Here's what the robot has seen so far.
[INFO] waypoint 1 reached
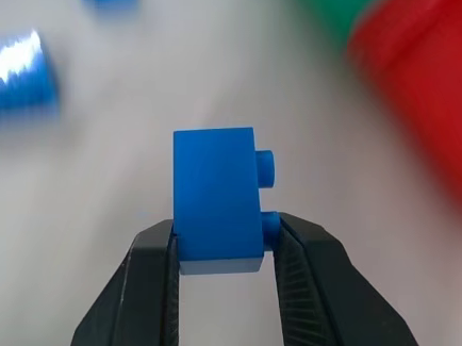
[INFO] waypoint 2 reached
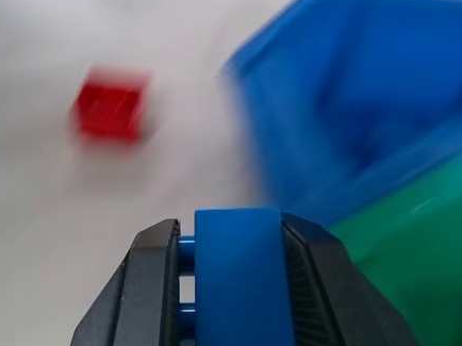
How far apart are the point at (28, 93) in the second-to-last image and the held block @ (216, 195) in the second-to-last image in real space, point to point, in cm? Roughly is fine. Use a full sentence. From the point at (28, 93) in the second-to-last image to the held block @ (216, 195) in the second-to-last image it is 10 centimetres.
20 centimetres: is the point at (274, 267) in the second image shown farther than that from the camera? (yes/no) No
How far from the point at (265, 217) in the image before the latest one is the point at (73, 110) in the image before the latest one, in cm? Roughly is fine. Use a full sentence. Taking depth into account, the point at (73, 110) in the image before the latest one and the point at (265, 217) in the image before the latest one are 11 centimetres apart.
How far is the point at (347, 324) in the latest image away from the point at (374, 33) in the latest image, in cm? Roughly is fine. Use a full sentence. The straight-line distance between the point at (347, 324) in the latest image and the point at (374, 33) in the latest image is 19 centimetres.
